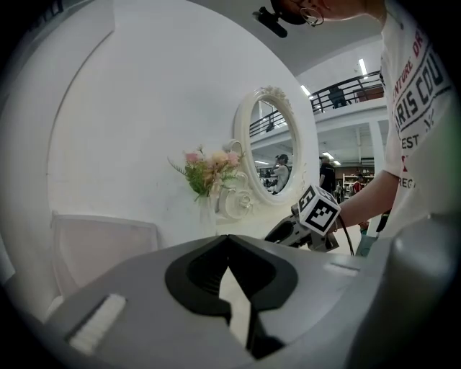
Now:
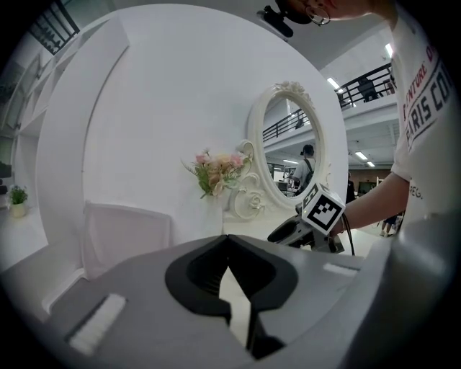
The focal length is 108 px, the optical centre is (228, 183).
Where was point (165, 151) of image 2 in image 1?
[147, 149]
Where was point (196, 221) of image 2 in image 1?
[185, 227]
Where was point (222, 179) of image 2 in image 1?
[219, 179]
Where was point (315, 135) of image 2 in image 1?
[291, 137]
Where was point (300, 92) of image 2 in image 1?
[281, 97]
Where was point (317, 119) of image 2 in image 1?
[294, 122]
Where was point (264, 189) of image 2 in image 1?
[252, 188]
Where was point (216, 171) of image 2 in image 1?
[211, 170]
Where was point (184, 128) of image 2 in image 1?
[169, 124]
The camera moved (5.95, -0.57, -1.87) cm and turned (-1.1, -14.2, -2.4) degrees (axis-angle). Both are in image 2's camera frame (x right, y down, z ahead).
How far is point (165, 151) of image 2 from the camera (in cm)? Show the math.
Match in image 1: (147, 149)
Lens distortion: too large to triangulate
Depth: about 37.3 cm
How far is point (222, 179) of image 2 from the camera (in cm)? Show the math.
Match in image 1: (219, 179)
Lens distortion: small
With the camera's turn undone = (219, 179) rotated by (1.1, 14.2, 2.4) degrees = (246, 177)
Disparity in x = 246 - 222 = 24 px
Pixels from centre = 246 - 228 = 18 px
Depth = (focal length * move right - pixels from centre * move ahead) / disparity = (108 * 5.95 - 18 * (-1.87)) / 24 = (642.6 - (-33.66)) / 24 = 676.26 / 24 = 28.2 cm
